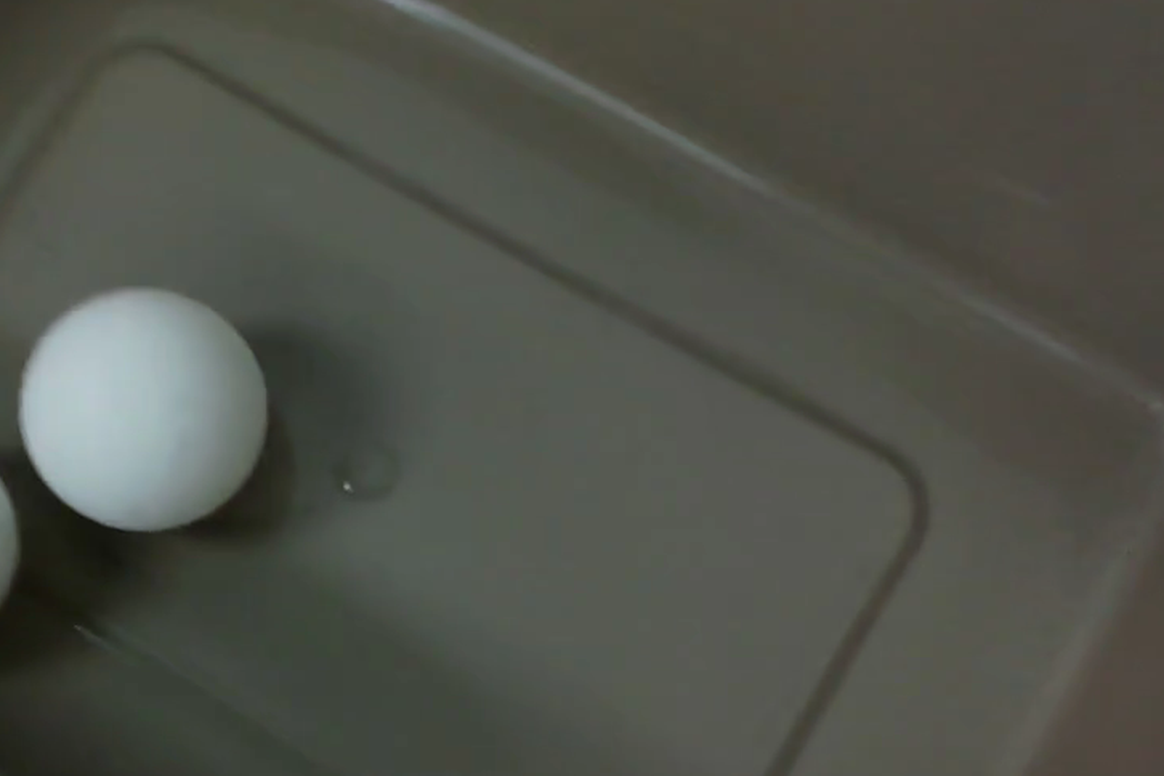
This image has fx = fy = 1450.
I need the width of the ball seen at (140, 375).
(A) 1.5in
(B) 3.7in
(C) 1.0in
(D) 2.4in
(A) 1.5in
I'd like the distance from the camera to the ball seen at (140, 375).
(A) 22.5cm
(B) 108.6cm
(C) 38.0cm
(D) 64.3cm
(A) 22.5cm
